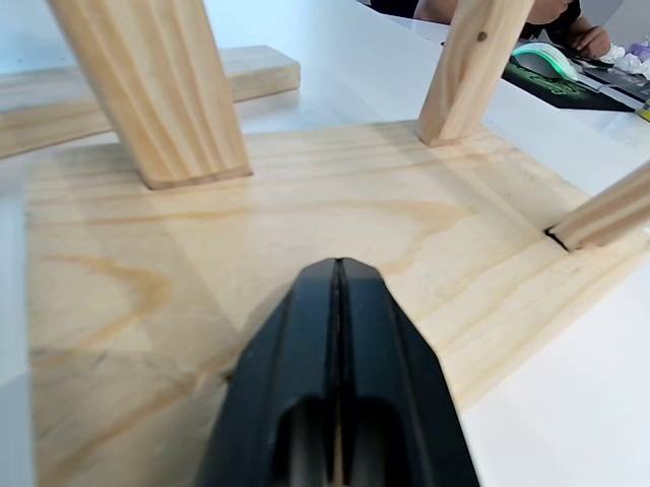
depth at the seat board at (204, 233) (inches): 4.2
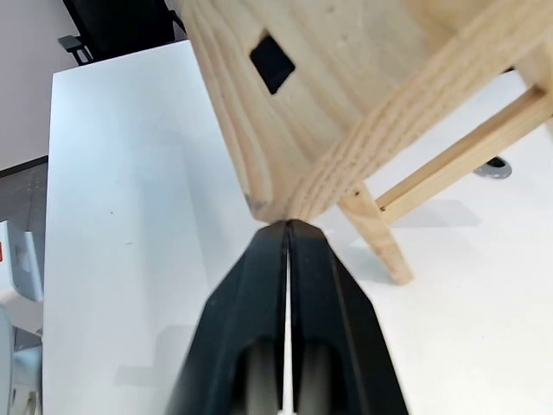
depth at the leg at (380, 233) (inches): 7.9
